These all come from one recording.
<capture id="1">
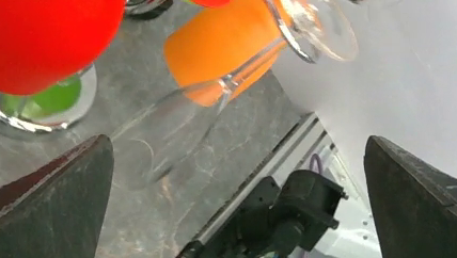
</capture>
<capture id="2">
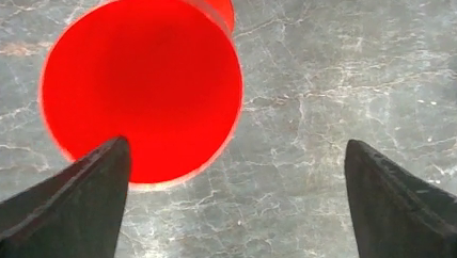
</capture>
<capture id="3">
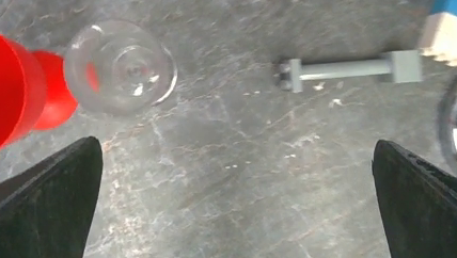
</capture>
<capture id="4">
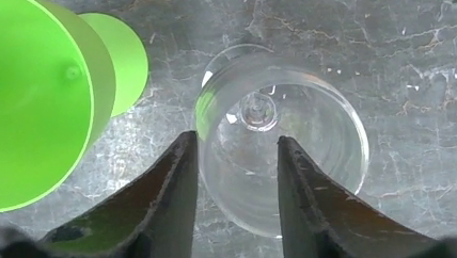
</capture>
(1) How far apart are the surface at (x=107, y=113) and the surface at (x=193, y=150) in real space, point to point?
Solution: 0.070 m
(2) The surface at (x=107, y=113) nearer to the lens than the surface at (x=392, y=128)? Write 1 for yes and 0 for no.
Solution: 1
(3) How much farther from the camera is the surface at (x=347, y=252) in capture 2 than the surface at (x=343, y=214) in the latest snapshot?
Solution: 0.342 m
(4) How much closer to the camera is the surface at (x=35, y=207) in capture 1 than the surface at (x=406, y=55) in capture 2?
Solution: 0.252 m
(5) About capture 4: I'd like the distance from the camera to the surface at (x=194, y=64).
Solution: 0.328 m
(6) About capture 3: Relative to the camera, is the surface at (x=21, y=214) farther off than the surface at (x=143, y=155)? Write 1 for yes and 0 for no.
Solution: 0
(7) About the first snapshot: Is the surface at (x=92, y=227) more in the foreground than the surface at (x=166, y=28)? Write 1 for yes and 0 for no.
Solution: 1
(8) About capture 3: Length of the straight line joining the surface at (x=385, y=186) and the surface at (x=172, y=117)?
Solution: 0.338 m
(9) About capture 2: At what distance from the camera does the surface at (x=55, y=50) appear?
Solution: 0.182 m
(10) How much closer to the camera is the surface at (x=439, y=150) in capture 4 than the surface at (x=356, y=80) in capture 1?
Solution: 0.448 m
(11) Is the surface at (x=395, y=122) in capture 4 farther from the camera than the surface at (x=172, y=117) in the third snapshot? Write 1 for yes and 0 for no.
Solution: 0
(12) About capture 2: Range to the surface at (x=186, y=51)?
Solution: 0.185 m
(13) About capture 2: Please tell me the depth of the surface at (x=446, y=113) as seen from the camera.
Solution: 0.368 m
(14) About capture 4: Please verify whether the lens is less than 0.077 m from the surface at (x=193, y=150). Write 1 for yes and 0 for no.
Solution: 0
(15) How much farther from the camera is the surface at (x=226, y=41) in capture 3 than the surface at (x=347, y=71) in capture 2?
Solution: 0.103 m
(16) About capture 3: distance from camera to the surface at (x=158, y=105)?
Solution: 0.456 m
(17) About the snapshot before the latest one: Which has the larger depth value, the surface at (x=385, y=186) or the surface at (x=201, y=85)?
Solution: the surface at (x=201, y=85)
